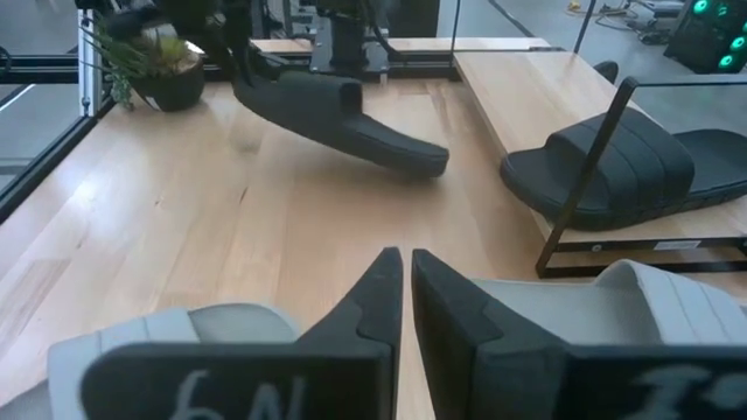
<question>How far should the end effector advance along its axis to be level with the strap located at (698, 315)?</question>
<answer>That'd be 100 millimeters.</answer>
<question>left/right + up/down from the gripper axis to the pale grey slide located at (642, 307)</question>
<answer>Go 168 millimeters right and 93 millimeters down.</answer>
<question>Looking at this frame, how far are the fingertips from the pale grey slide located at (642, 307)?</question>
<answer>approx 223 millimeters</answer>
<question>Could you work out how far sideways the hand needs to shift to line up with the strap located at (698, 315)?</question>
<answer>My estimate is 192 millimeters right.</answer>
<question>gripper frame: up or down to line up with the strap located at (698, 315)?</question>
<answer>Move the gripper down.</answer>
